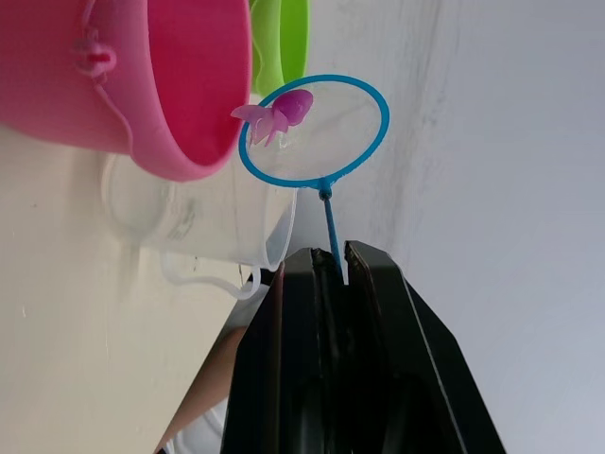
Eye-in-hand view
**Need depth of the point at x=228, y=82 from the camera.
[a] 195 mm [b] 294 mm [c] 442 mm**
a

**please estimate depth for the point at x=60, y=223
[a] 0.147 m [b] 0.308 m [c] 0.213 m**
c

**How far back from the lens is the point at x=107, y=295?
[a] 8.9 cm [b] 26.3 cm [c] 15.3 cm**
b

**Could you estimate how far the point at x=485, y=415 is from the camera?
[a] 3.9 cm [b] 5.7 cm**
b

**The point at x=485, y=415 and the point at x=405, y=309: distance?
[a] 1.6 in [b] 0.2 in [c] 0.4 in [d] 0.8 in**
d

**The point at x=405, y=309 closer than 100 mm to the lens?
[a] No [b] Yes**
b

